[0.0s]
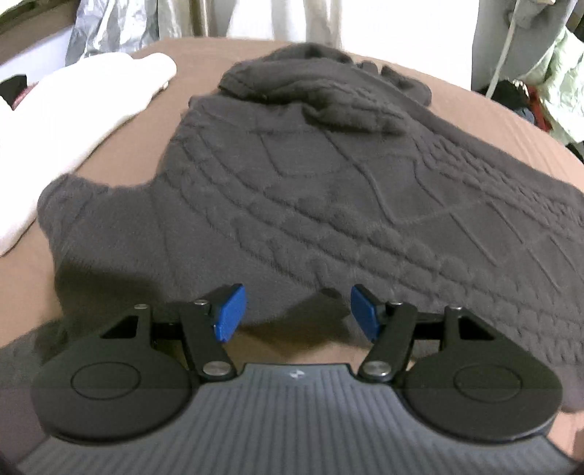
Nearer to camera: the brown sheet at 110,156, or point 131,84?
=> The brown sheet at 110,156 is nearer.
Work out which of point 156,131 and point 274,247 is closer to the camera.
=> Point 274,247 sits closer.
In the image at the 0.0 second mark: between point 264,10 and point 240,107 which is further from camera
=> Point 264,10 is the farther one.
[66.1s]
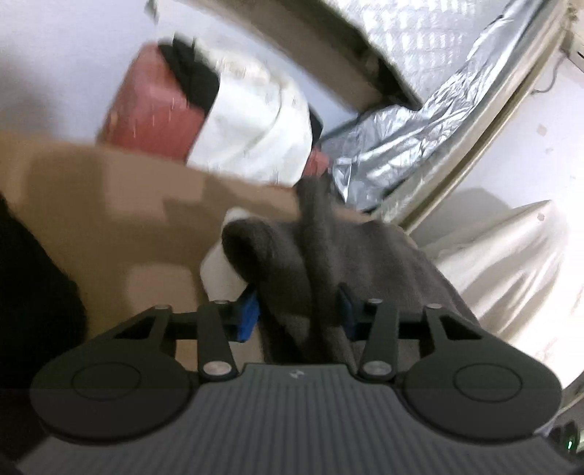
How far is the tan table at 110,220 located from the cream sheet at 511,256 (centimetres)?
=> Roughly 111.6cm in a straight line.
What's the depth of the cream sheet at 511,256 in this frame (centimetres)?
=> It's roughly 77.3cm from the lens.
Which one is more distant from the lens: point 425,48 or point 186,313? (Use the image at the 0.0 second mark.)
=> Point 425,48, by depth.
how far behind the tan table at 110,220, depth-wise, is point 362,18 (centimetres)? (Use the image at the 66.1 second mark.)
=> By about 22.0cm.
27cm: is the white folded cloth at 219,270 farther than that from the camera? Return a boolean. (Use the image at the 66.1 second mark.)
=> false
